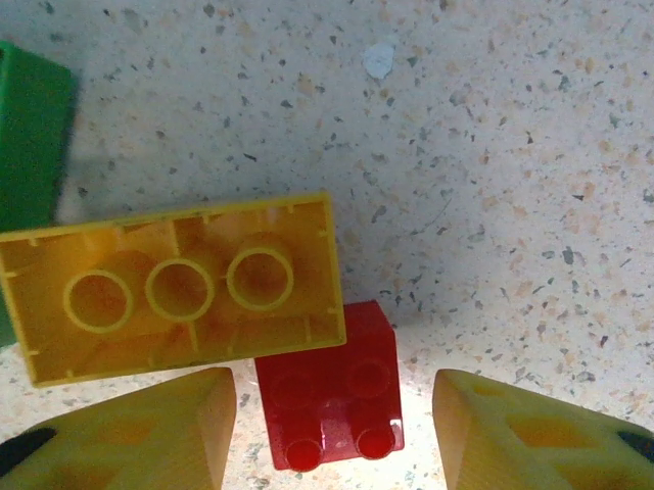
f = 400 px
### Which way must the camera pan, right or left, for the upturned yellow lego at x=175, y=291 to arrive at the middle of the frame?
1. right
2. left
2

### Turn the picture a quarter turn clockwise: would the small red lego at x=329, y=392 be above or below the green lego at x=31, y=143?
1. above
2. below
2

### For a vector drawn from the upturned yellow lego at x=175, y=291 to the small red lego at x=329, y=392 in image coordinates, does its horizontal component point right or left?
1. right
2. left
1

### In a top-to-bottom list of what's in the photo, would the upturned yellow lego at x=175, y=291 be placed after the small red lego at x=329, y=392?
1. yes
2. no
2

